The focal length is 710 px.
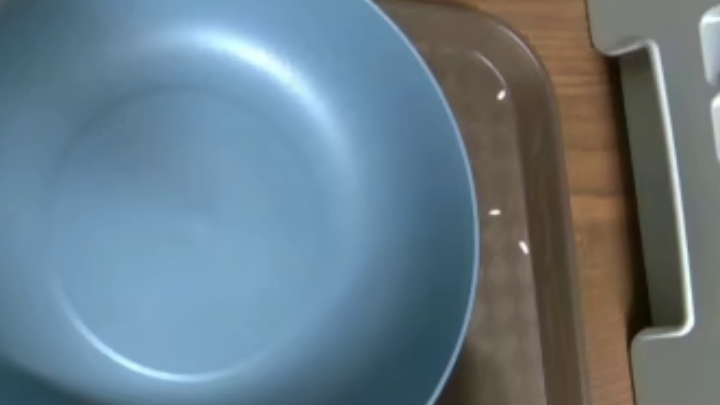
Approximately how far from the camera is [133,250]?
0.848 ft

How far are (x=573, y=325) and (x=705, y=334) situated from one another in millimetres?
65

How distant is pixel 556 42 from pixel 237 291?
0.229 meters

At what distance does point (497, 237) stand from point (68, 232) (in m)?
0.206

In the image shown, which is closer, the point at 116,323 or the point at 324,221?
the point at 116,323

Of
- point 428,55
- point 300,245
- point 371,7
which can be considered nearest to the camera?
point 371,7

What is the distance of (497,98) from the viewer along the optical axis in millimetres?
370

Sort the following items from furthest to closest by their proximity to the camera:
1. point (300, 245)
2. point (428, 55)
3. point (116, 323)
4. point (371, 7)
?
1. point (428, 55)
2. point (300, 245)
3. point (371, 7)
4. point (116, 323)

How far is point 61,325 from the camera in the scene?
238 millimetres

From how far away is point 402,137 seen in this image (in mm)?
294

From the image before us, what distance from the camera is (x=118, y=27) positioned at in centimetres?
25.2

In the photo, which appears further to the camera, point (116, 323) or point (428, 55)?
point (428, 55)

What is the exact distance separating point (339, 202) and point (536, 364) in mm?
135

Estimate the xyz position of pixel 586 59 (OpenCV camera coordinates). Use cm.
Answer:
(12.0, -7.7, 41.2)

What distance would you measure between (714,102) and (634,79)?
0.048 metres

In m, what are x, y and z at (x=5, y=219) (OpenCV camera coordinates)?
(-0.121, 0.006, 0.226)

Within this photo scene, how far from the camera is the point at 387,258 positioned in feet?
0.978

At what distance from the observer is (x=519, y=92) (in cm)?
37.3

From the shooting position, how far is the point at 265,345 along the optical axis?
0.928ft

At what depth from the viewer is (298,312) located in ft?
0.959

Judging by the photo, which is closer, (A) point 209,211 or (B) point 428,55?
(A) point 209,211

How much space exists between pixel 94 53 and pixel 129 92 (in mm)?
21

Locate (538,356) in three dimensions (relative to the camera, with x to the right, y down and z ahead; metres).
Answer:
(0.085, 0.076, 0.361)
